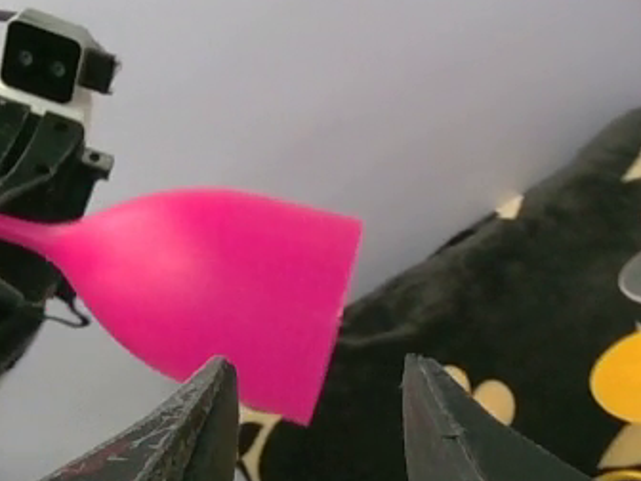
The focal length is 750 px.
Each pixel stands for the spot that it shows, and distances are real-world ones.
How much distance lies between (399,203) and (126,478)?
2.565 ft

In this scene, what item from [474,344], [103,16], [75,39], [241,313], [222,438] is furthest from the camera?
[103,16]

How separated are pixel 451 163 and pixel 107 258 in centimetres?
62.5

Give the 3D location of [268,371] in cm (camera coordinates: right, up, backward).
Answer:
(-1.8, -4.6, -26.2)

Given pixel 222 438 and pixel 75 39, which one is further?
pixel 75 39

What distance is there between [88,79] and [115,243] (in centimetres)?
19.4

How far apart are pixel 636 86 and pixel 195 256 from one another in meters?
0.725

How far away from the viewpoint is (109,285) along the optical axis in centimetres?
27.1

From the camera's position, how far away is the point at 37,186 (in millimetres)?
377

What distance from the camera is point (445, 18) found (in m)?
0.809

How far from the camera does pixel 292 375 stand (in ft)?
0.854

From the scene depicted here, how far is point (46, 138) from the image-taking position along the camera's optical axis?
0.395 metres

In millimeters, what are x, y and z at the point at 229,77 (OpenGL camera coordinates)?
(-96, 174, -810)

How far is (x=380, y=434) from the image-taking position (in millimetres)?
712

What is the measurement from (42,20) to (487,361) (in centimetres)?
47.5

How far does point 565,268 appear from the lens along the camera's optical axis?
0.697m

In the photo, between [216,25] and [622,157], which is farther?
[216,25]

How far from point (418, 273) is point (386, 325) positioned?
7.5 centimetres

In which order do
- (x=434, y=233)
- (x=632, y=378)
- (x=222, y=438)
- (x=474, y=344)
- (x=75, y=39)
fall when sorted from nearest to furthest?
1. (x=222, y=438)
2. (x=632, y=378)
3. (x=75, y=39)
4. (x=474, y=344)
5. (x=434, y=233)

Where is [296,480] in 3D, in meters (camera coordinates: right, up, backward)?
(-0.023, -0.239, -0.738)

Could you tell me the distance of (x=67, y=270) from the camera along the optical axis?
0.284 m

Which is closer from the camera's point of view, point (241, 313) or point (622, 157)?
point (241, 313)

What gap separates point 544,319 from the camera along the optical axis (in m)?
0.686
